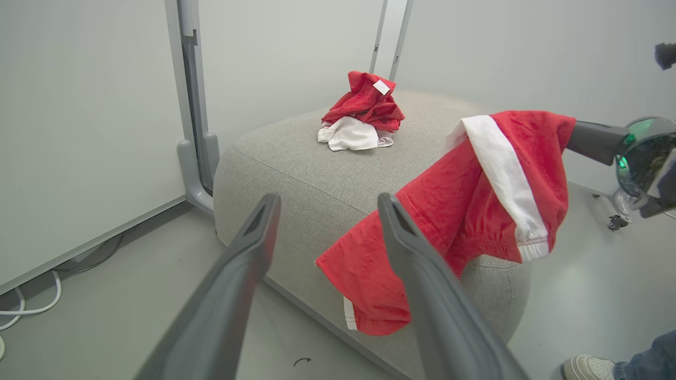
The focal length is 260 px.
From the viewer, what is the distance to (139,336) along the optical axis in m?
0.474

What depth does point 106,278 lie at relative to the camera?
563mm

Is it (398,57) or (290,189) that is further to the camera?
(398,57)

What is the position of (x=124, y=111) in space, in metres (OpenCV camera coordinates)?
(-0.447, -0.147, 0.525)

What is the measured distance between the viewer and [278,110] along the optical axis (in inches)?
36.89

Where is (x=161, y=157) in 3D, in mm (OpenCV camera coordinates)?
(-439, -59, 631)

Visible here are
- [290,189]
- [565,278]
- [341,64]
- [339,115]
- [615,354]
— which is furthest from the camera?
[341,64]

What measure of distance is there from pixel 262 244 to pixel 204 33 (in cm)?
71.0

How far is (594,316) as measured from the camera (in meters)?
0.650

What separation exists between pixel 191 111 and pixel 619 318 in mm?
1286

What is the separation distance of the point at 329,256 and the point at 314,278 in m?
0.122

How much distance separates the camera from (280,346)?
1.633 feet

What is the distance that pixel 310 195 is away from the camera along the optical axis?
1.271 feet

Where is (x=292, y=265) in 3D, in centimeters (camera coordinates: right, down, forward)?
(-7.6, 14.2, 43.3)

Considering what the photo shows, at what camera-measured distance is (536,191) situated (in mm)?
189

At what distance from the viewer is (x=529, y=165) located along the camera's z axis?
19.3cm

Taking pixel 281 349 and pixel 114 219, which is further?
pixel 114 219

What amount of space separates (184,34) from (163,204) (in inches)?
16.91

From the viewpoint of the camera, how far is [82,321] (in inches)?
18.76

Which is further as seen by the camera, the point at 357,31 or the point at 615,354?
the point at 357,31

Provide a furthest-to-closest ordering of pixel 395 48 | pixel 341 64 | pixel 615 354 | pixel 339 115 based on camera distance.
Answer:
1. pixel 395 48
2. pixel 341 64
3. pixel 615 354
4. pixel 339 115

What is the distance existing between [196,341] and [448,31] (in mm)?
1470

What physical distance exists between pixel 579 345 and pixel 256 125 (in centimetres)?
107.3
